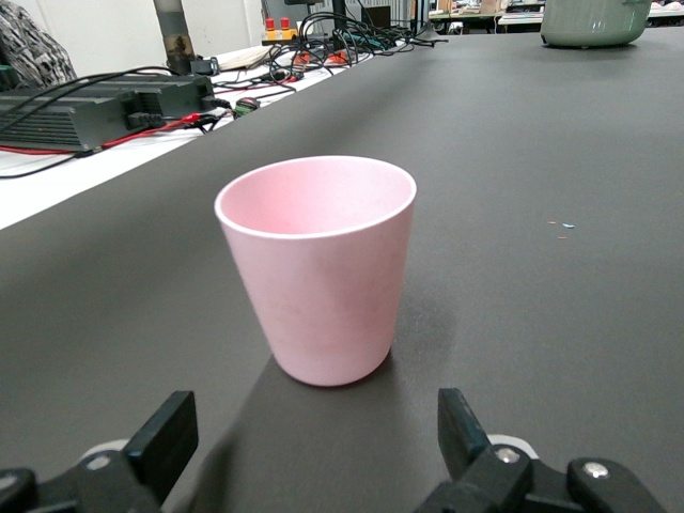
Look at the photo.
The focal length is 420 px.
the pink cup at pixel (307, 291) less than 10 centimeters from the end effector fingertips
Yes.
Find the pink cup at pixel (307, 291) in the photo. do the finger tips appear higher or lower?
Lower.
